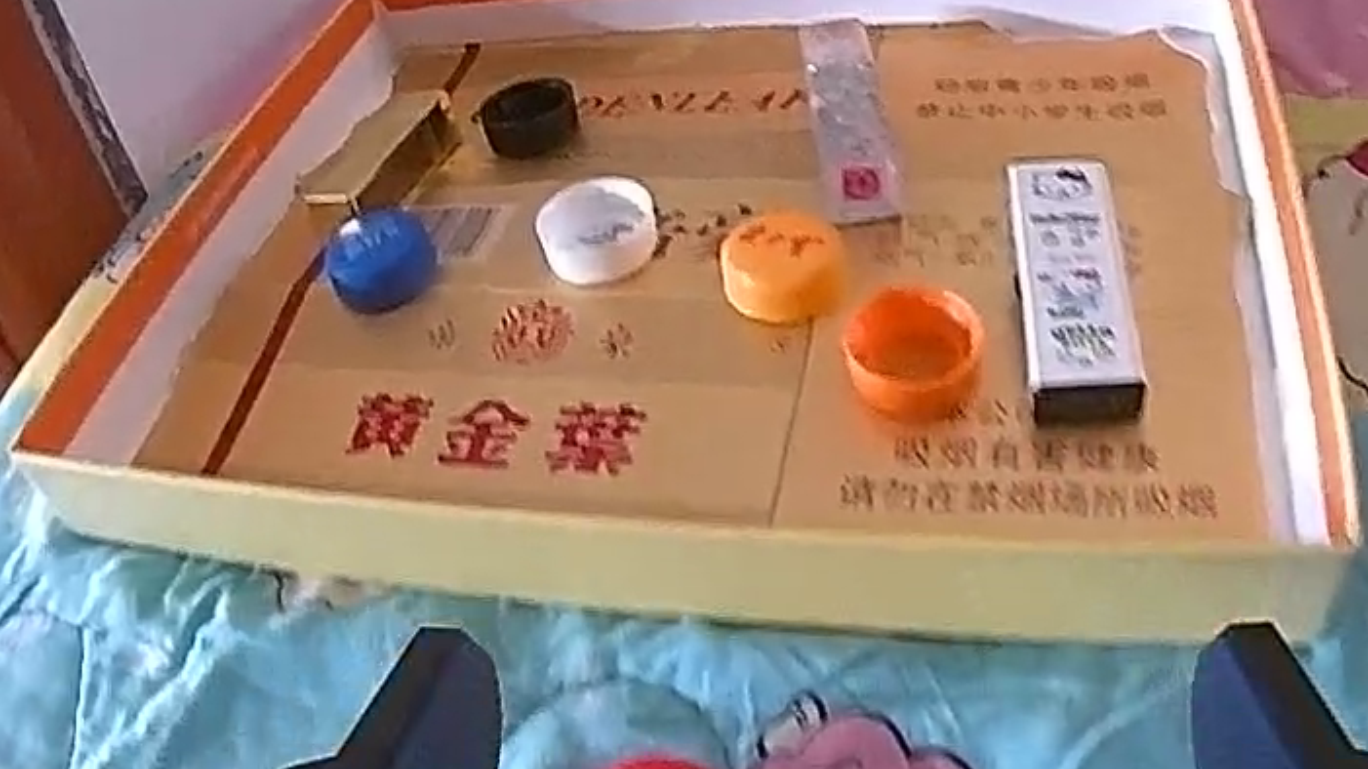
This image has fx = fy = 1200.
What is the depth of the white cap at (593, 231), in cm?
31.5
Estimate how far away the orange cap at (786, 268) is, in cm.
28.8
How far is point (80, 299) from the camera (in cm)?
33.7
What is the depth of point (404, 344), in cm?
29.7
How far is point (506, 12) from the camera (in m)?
0.401
